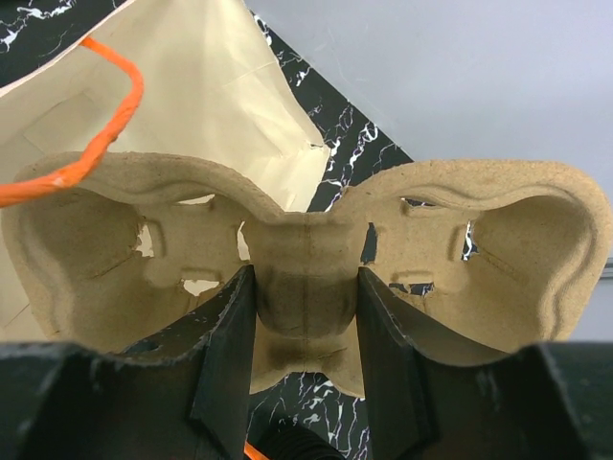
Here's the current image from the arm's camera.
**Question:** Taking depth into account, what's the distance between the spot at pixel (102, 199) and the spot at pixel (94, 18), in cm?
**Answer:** 38.5

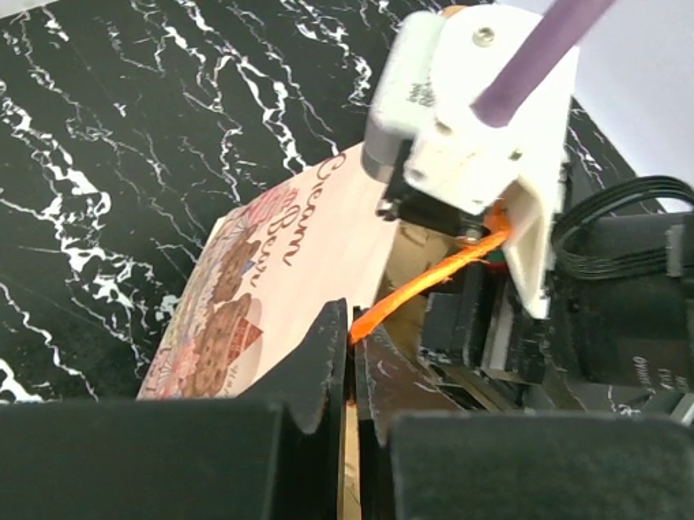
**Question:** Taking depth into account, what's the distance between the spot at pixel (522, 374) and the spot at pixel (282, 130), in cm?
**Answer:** 45.4

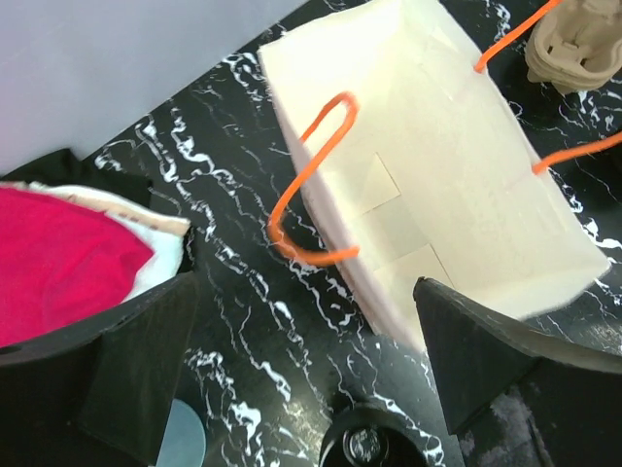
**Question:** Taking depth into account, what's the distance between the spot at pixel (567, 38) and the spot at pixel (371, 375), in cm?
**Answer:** 50.4

